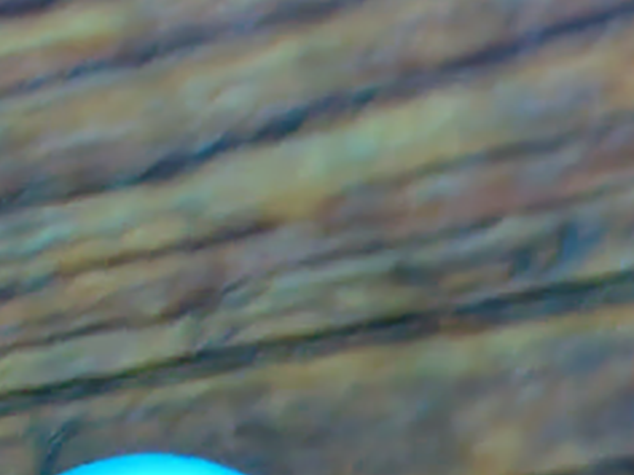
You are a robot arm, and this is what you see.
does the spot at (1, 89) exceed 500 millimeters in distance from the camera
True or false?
False.

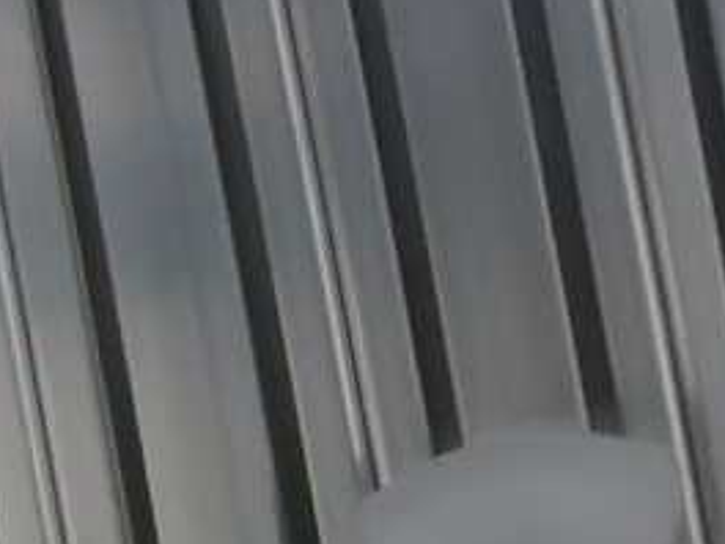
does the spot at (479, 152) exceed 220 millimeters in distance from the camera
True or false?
True.

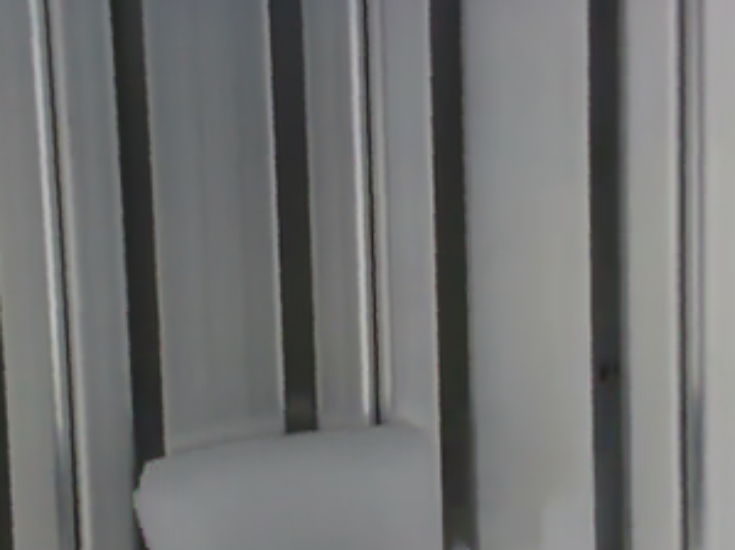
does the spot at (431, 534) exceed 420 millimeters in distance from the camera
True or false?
False.

